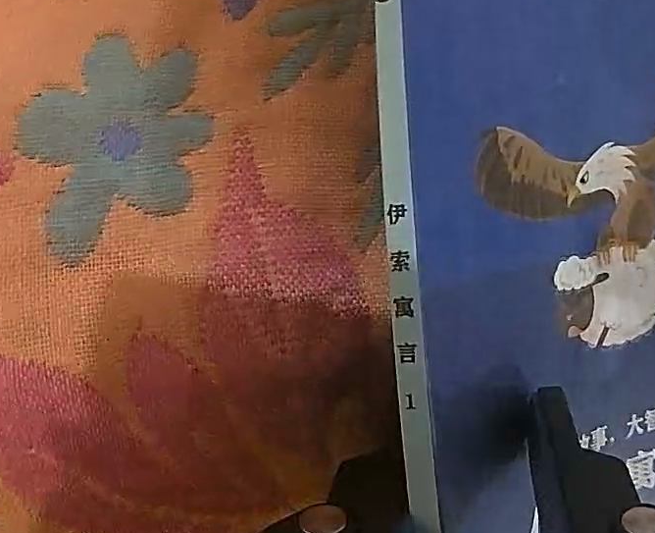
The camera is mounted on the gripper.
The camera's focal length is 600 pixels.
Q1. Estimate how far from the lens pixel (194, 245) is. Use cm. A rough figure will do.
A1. 10 cm

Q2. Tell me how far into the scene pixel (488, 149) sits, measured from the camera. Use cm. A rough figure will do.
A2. 11 cm

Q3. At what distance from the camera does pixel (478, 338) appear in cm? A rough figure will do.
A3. 10 cm

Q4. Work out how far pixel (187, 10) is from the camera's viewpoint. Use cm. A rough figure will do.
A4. 10 cm

